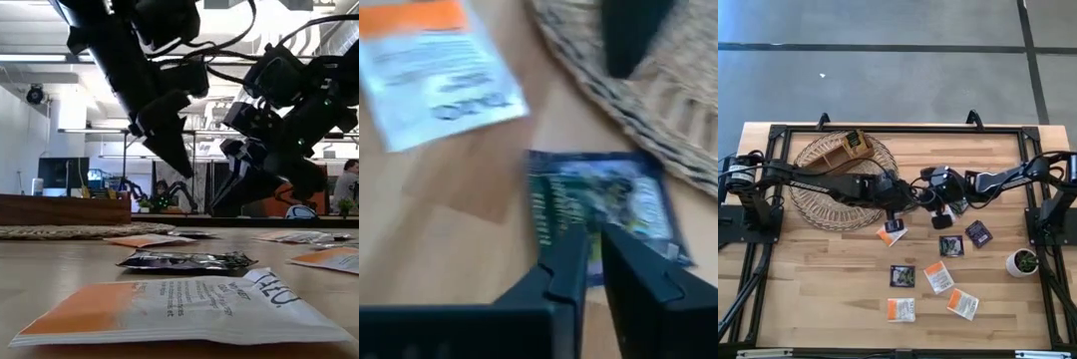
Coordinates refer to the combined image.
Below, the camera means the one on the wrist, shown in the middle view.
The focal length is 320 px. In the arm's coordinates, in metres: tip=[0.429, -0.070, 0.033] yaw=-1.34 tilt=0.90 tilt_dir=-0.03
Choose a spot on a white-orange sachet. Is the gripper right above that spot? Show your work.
White-orange sachet: at (427, 69)
Where the gripper would land: (564, 263)
Offset right in the image ≈ -0.073 m
Offset up in the image ≈ 0.084 m
Image right, in the arm's axes = (cos(yaw), sin(yaw)) = (cos(-1.34), sin(-1.34)) = (0.229, -0.973)
Image up, in the arm's axes = (-sin(yaw), cos(yaw)) = (0.973, 0.229)
Move = offset right * image right + offset up * image up = -0.073 * (0.229, -0.973) + 0.084 * (0.973, 0.229) = (0.065, 0.090) m
Target = tip + move = (0.429, -0.070) + (0.065, 0.090) = (0.494, 0.020) m
Distance to move = sqrt(0.065^2 + 0.090^2) = 0.111 m
Lined up (within 0.02 m)? 0.111 >= 0.02, so no
